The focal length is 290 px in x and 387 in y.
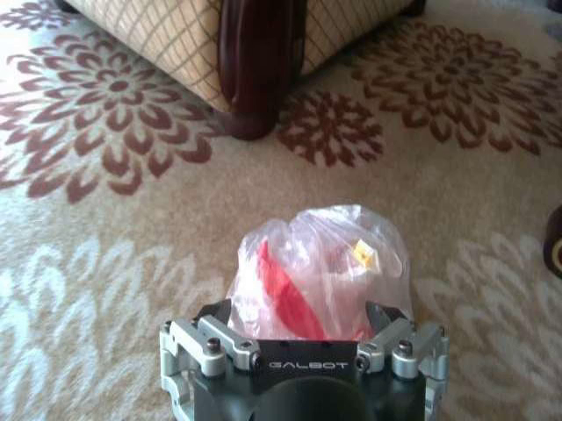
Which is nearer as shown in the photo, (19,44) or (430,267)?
(430,267)

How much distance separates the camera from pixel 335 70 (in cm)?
71.6

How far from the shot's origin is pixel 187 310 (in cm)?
33.3

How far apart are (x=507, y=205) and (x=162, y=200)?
550 millimetres

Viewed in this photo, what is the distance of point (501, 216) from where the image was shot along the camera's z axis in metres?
0.449

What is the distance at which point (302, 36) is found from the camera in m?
0.526

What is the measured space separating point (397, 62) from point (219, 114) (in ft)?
1.690

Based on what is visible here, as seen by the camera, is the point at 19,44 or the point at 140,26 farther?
the point at 19,44

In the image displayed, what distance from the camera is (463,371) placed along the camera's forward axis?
1.012 feet

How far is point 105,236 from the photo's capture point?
0.387m

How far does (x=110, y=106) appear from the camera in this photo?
0.565 metres

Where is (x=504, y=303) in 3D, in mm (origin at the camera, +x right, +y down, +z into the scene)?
(275, 85, 357)

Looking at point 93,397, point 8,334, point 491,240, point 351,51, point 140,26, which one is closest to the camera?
point 93,397

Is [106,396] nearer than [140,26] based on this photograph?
Yes

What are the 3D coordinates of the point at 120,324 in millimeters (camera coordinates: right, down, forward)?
(-186, 94, 320)

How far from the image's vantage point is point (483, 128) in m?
0.596

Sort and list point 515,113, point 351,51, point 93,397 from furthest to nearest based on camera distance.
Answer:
point 351,51
point 515,113
point 93,397

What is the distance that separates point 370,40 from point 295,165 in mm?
524

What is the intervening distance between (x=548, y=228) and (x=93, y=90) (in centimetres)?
82.4

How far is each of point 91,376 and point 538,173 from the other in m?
0.717

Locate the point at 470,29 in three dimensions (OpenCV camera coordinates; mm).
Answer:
(608, -457, 937)

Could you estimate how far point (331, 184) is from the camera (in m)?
0.472

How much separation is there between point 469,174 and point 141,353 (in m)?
0.547
